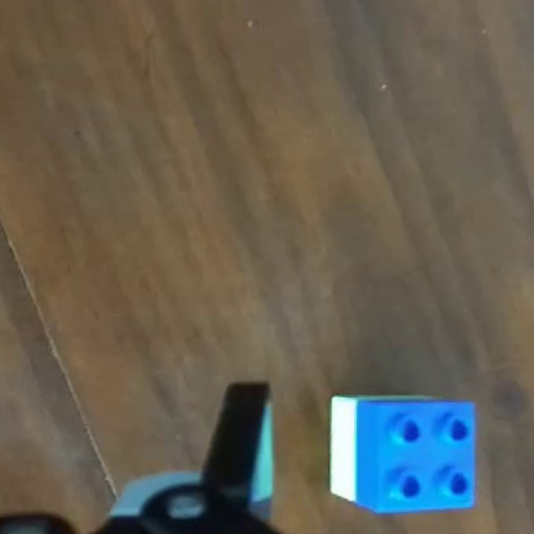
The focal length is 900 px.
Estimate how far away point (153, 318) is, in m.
0.280
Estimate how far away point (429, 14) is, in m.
0.319
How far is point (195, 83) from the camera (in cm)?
28.8
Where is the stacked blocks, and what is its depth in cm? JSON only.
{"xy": [413, 455], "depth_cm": 26.3}
